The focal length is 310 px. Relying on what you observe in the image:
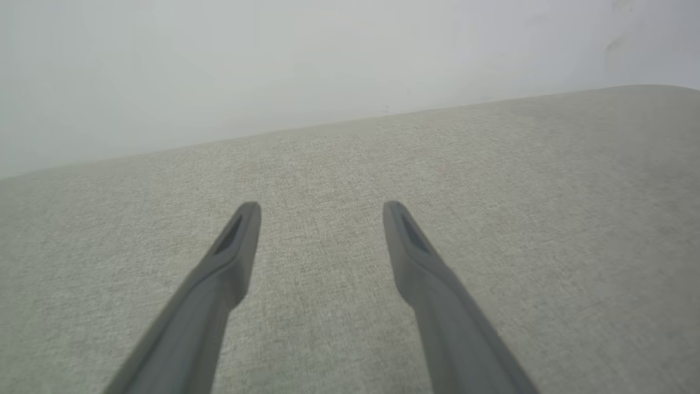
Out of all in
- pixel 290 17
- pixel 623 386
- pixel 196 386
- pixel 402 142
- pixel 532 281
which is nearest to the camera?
pixel 196 386

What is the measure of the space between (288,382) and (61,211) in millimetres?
236

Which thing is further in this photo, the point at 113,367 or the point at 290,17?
the point at 290,17

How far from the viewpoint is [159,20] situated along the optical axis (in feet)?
1.256

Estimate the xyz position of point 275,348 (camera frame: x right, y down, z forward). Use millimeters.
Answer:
(-34, 70, 142)

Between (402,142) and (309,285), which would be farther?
(402,142)

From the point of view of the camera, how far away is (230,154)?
308mm

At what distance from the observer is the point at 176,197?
23.7 centimetres

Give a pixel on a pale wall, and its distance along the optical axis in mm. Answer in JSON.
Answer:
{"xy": [246, 53], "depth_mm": 434}

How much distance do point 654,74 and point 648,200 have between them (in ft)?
2.341

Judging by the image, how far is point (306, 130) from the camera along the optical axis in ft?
1.139

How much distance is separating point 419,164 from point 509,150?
0.088 m

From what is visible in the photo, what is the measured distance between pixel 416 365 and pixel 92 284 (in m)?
0.183

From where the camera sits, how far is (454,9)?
483mm

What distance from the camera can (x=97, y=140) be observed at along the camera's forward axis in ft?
1.449

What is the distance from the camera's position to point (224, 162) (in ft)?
0.946

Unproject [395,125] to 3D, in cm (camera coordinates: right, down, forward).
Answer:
(5.0, -7.9, 34.3)

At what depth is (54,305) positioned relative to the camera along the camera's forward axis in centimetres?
15.9
